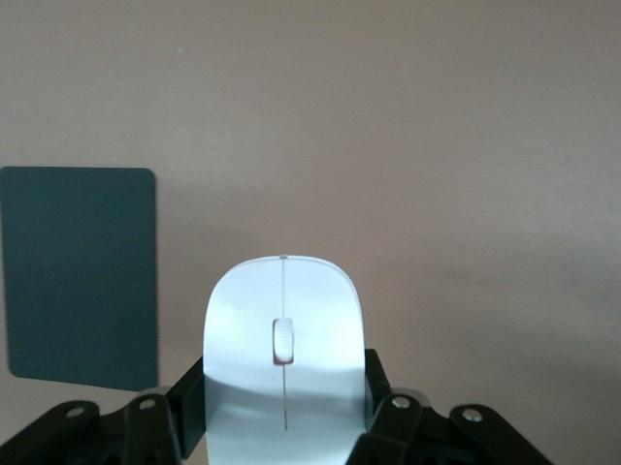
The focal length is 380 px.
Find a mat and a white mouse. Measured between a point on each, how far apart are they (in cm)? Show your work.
Mat: at (81, 273), depth ≈ 34.7 cm
White mouse: at (284, 334), depth ≈ 12.8 cm
Gap in the image plane ≈ 20.7 cm
Depth gap = 34.7 - 12.8 = 21.9 cm
Distance = sqrt(gap in the image plane^2 + depth gap^2) = sqrt(20.7^2 + 21.9^2) = 30.1 cm
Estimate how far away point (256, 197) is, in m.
0.32
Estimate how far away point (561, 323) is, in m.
0.29
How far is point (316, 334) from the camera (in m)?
0.13
